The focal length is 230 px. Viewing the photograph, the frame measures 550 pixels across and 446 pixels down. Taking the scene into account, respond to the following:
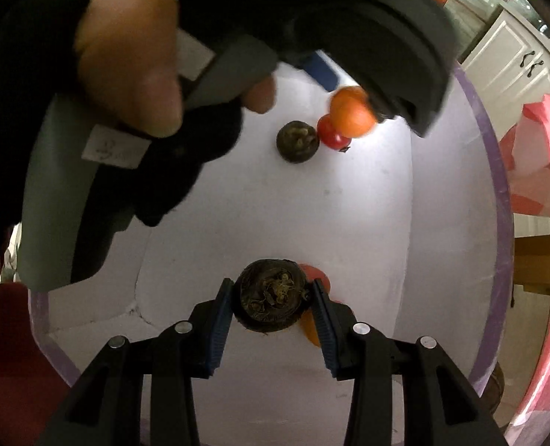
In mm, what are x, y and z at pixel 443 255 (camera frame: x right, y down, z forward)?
(134, 25, 145)

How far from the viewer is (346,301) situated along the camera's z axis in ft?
0.598

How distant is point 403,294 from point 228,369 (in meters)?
0.172

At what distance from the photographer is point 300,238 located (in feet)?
0.633

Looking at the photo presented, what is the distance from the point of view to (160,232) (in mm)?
187

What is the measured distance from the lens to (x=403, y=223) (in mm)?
199

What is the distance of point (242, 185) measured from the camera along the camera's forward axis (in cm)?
20.0

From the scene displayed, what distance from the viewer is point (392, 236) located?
0.644ft

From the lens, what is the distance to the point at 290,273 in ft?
0.374

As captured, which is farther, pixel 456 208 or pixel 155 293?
pixel 155 293

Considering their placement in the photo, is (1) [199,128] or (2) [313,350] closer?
(1) [199,128]

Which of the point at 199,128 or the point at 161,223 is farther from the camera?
the point at 161,223

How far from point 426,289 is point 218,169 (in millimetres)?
211

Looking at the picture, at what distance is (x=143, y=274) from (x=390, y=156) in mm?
270

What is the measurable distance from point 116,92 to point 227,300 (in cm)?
9.4

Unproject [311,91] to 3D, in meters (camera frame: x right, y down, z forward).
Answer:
(0.042, -0.151, 0.228)

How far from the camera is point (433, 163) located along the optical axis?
6.96 inches

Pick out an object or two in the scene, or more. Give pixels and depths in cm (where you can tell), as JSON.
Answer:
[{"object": "red-and-orange fruit", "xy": [317, 275]}, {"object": "dried stalk", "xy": [270, 298], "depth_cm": 10.7}]
